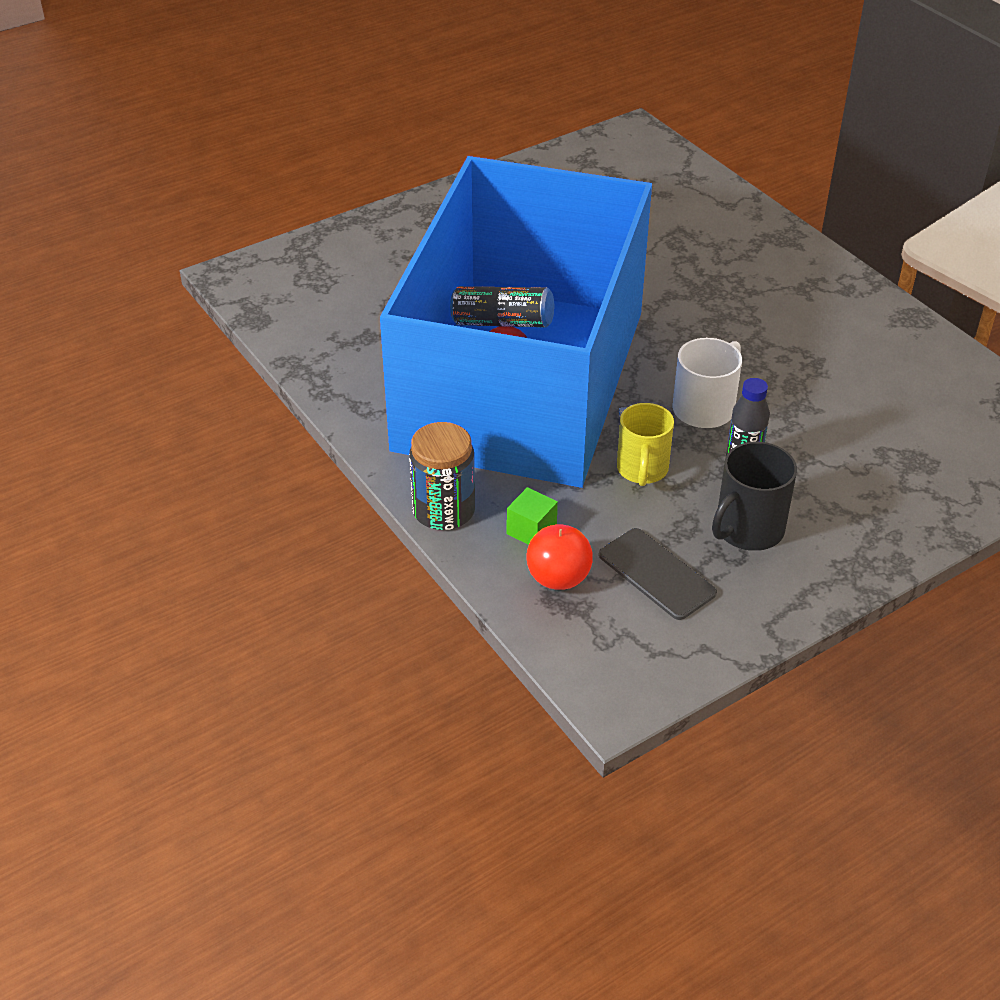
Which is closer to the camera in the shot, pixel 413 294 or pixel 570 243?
pixel 413 294

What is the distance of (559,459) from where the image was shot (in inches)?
72.64

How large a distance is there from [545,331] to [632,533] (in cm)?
42.2

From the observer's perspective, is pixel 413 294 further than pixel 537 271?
No

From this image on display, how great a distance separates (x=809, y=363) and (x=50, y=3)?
10.710 ft

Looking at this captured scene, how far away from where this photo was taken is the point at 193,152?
382.3 centimetres

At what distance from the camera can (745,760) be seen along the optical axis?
2449 mm

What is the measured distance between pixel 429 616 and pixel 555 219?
0.897 m

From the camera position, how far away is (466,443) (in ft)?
5.746

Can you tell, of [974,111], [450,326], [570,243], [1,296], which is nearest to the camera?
[450,326]

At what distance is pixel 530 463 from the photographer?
186.4 centimetres

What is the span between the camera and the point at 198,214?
3616mm

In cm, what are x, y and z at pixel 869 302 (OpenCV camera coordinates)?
(54.4, -29.1, 215.0)

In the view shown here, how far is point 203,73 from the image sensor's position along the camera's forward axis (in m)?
4.125

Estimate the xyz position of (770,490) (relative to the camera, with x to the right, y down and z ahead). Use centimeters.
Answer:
(31.8, -1.1, 171.8)

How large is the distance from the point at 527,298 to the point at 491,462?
0.766ft

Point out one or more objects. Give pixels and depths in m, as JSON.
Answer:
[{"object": "jar", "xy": [442, 476], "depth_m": 1.742}]

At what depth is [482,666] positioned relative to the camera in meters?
2.593
